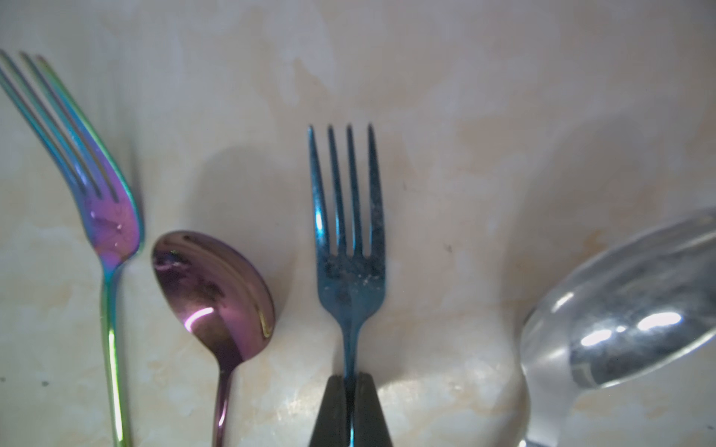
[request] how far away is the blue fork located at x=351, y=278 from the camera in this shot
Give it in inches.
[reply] 3.4 in.
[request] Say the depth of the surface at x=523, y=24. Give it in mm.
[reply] 68 mm.
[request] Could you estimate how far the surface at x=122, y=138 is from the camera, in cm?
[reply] 8.5 cm.
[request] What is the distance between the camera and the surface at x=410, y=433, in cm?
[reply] 9.8 cm.
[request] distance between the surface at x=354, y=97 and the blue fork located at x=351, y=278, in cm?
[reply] 5.4 cm.
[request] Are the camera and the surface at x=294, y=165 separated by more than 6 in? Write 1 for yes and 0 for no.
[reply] 0
